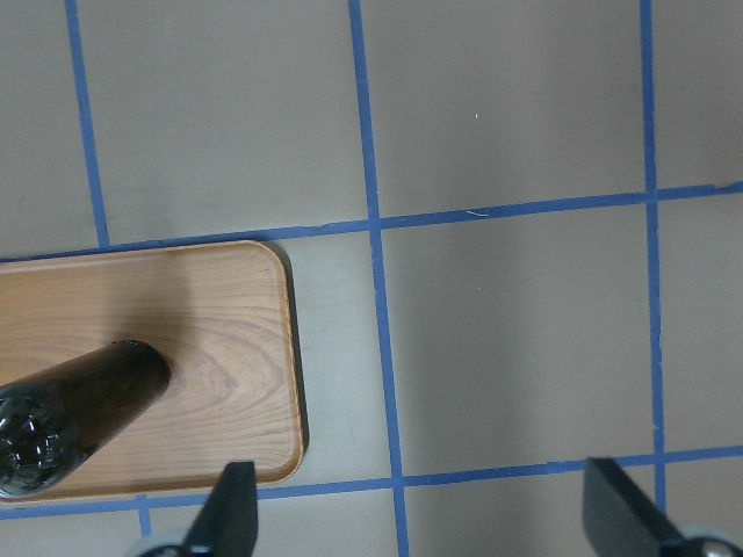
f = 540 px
Need depth of the wooden tray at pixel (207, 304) from the camera.
[A] 86 cm
[B] 49 cm
Answer: [B]
Tell me the sideways distance I'd have to cover to line up with the wooden tray.
[A] right 17 cm
[B] left 17 cm
Answer: [B]
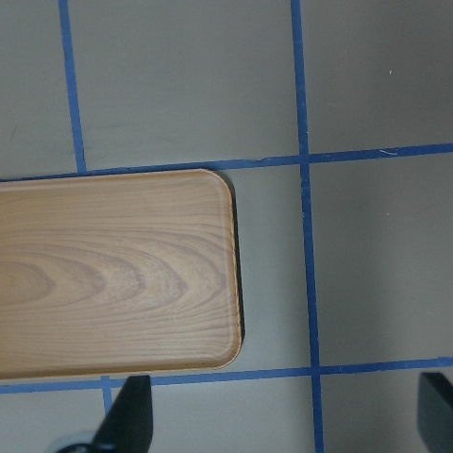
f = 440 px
Need depth of the wooden tray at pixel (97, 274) from the camera.
[A] 82 cm
[B] 49 cm
Answer: [B]
Tell me the sideways distance I'd have to cover to line up with the wooden tray.
[A] right 18 cm
[B] left 18 cm
Answer: [B]
